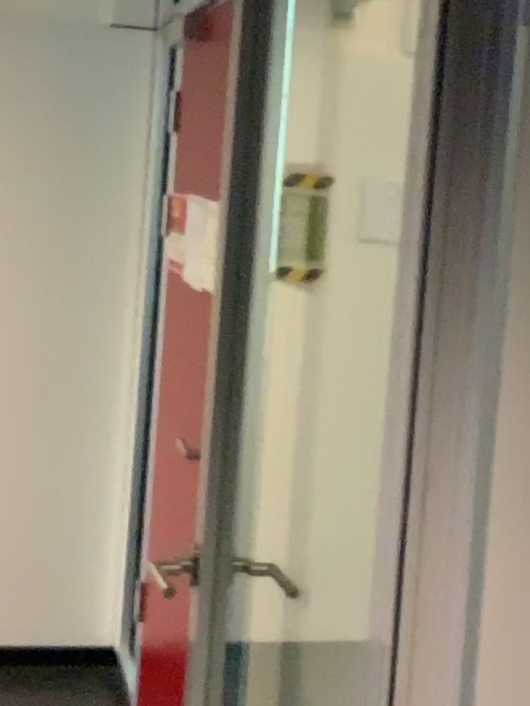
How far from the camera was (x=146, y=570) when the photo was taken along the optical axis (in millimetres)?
3898

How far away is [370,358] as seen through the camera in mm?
2006

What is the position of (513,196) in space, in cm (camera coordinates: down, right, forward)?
(-14, 22, 120)

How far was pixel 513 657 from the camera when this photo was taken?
49.1 inches

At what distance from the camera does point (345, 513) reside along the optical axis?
1986 millimetres

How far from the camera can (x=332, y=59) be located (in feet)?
7.08

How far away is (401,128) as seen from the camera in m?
1.97

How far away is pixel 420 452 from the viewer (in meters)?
1.29

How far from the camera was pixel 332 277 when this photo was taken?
6.87ft

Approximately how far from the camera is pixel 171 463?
3.92 m

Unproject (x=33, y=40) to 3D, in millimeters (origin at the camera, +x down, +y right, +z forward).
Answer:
(-1009, -746, 4255)

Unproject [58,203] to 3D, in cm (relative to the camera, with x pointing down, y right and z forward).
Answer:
(-49, -67, 433)
